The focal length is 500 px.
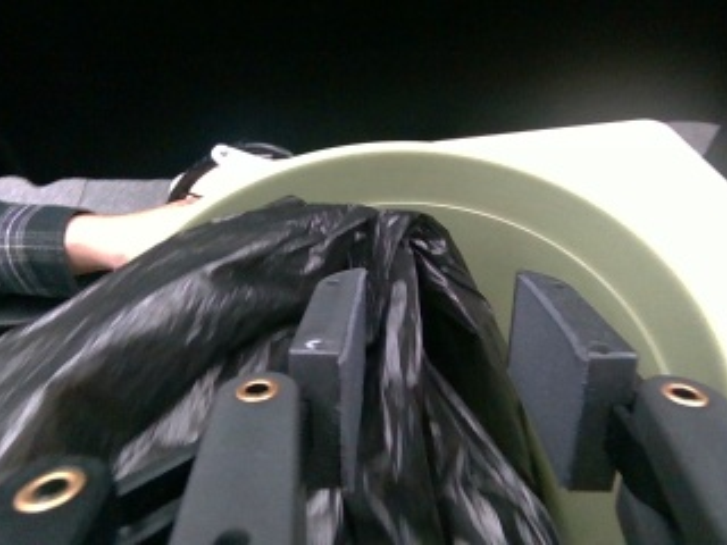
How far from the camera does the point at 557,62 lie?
1.212m

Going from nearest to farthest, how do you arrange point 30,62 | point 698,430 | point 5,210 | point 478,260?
1. point 698,430
2. point 478,260
3. point 5,210
4. point 30,62

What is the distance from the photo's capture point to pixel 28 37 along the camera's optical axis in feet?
3.432

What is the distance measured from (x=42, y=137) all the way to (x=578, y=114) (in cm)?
136.7

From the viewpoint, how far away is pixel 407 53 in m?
1.152

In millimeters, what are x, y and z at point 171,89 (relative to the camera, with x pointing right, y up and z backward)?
(-439, 421, -1155)

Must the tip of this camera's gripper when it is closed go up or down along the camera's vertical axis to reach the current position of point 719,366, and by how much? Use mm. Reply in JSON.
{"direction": "down", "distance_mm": 25}

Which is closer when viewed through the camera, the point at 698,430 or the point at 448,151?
the point at 698,430

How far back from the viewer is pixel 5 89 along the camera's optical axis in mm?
1117

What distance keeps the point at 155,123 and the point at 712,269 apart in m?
1.184

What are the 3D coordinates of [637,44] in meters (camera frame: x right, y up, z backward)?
(0.694, 0.580, -1.207)

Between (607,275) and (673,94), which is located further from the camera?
(673,94)

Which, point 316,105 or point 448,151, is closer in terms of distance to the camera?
point 448,151

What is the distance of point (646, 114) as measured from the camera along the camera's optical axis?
1.365m

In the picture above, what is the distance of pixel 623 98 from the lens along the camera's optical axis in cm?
131.6

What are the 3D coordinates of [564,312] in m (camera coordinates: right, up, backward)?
(0.035, -0.007, -0.085)

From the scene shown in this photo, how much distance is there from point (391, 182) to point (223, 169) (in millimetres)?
118

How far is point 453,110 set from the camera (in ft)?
4.169

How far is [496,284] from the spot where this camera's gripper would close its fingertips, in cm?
16.1

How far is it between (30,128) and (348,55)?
0.764m

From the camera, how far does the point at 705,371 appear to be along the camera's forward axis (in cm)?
16.3

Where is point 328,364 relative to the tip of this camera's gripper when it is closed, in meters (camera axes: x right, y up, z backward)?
(-0.020, -0.007, 0.037)

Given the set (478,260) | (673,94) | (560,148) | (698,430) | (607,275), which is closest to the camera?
(698,430)

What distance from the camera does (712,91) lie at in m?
1.344

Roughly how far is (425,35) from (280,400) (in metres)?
1.208

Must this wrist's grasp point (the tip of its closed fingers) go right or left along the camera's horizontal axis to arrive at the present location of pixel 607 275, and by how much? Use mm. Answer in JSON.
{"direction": "right", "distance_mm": 92}

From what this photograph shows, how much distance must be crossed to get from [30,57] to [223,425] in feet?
4.292
